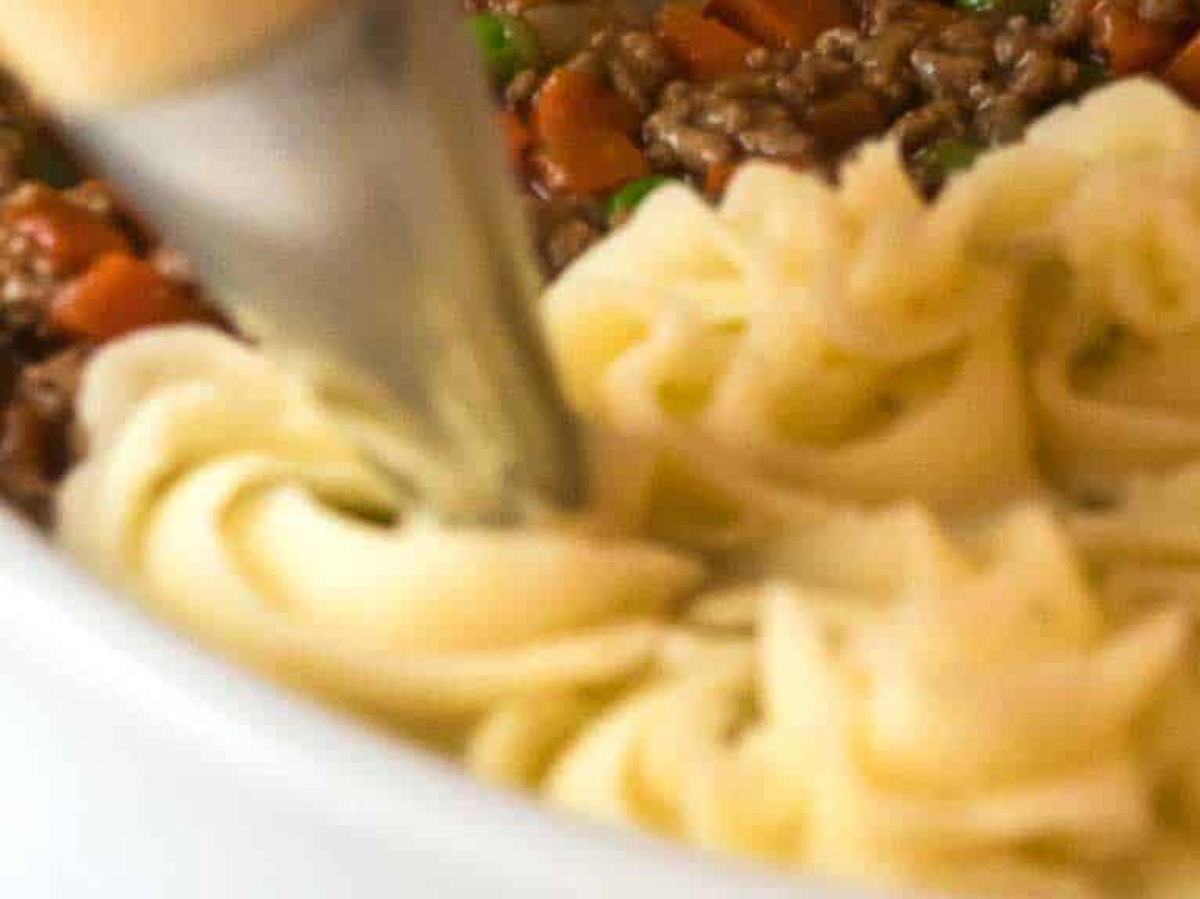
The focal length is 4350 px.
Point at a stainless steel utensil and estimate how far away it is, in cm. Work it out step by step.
Position in the image: (367, 235)
Edge pixels: (267, 49), (527, 506)
Size in the image = sqrt((527 - 267)^2 + (506 - 49)^2) = 526 px
Actual size: about 3.7 cm
Distance = focal length * actual size / size in the image = 4350 * 3.7 / 526 = 30.6 cm
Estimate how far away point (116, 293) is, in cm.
37.5
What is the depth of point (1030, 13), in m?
0.413
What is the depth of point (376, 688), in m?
0.322
